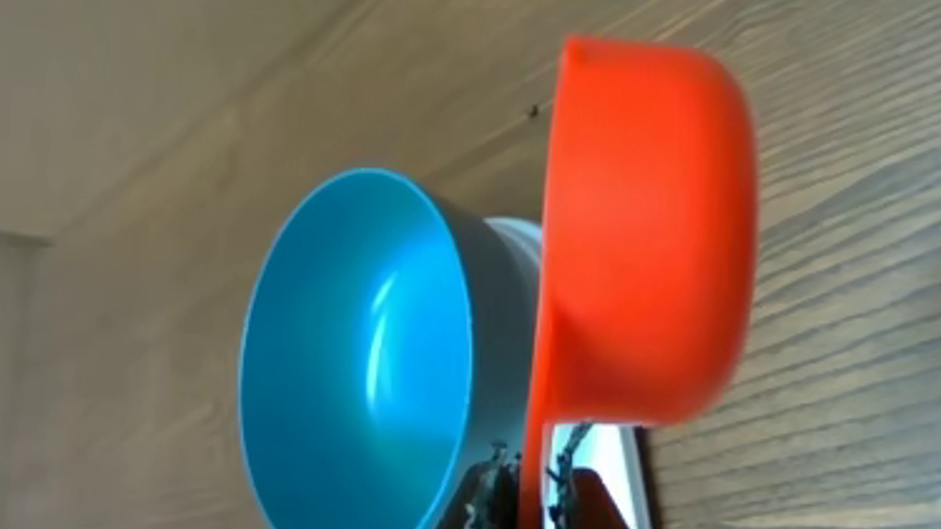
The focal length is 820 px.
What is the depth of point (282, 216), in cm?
59.7
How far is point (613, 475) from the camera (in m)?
0.338
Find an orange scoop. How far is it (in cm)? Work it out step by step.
Position in the image: (648, 249)
Endpoints: (538, 326), (741, 344)
Apparent span = √((741 − 538)² + (344 − 326)²) = 204 px
True span ≈ 2.3 cm
Depth = focal length × true span / apparent span = 820 × 2.3 / 204 = 9.2 cm
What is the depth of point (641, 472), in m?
0.352
